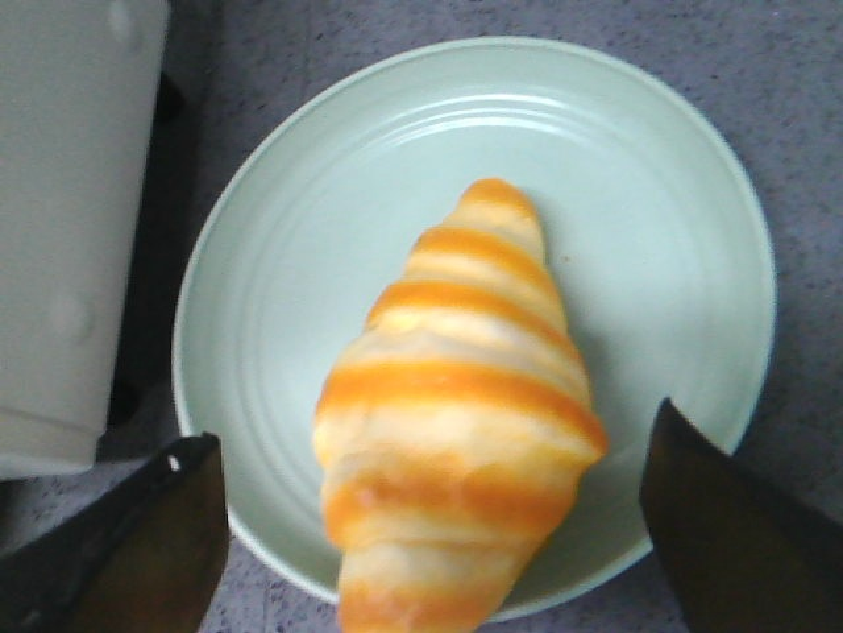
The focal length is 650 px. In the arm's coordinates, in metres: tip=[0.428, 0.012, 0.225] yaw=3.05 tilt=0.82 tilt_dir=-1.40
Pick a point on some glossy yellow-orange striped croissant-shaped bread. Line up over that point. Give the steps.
Glossy yellow-orange striped croissant-shaped bread: pixel (455, 422)
Going straight down, the gripper lands at: (487, 511)
Offset right in the image ≈ -0.006 m
Offset up in the image ≈ 0.020 m
Image right, in the arm's axes = (cos(yaw), sin(yaw)) = (cos(3.05), sin(3.05)) = (-0.996, 0.091)
Image up, in the arm's axes = (-sin(yaw), cos(yaw)) = (-0.091, -0.996)
Move = offset right * image right + offset up * image up = -0.006 * (-0.996, 0.091) + 0.020 * (-0.091, -0.996) = (0.004, -0.020) m
Goal = tip + move = (0.428, 0.012) + (0.004, -0.020) = (0.432, -0.008) m
Length of the move = sqrt(0.004^2 + (-0.020)^2) = 0.02040 m
Lined up to begin with (within 0.02 m)? 0.02040 >= 0.02, so no
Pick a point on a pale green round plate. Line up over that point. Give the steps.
Pale green round plate: pixel (660, 185)
Going straight down, the gripper lands at: (487, 511)
Offset right in the image ≈ 0.058 m
Offset up in the image ≈ 0.109 m
Image right, in the arm's axes = (cos(yaw), sin(yaw)) = (cos(3.05), sin(3.05)) = (-0.996, 0.091)
Image up, in the arm's axes = (-sin(yaw), cos(yaw)) = (-0.091, -0.996)
Move = offset right * image right + offset up * image up = 0.058 * (-0.996, 0.091) + 0.109 * (-0.091, -0.996) = (-0.068, -0.103) m
Goal = tip + move = (0.428, 0.012) + (-0.068, -0.103) = (0.360, -0.091) m
Length of the move = sqrt((-0.068)^2 + (-0.103)^2) = 0.123 m
Lined up to begin with (within 0.02 m)? 0.123 >= 0.02, so no
